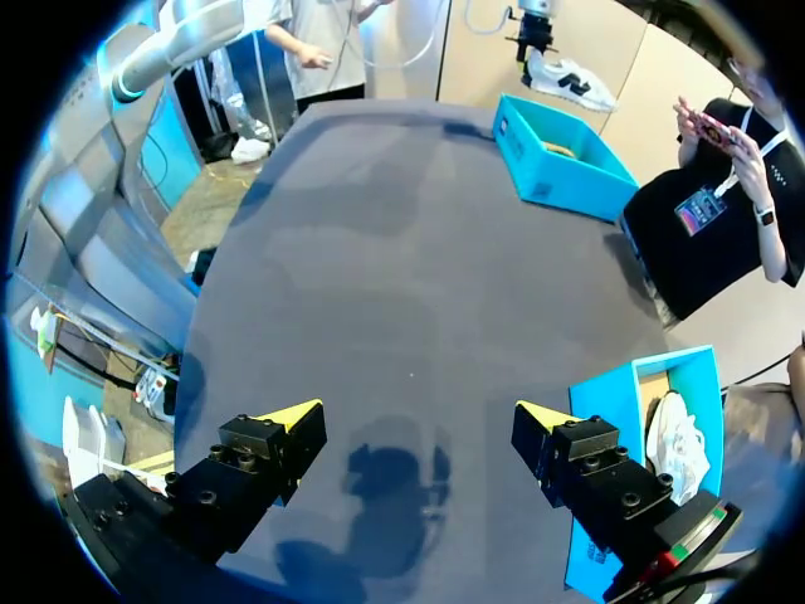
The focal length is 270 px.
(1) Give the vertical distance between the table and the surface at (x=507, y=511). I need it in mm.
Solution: It's 0 mm up.
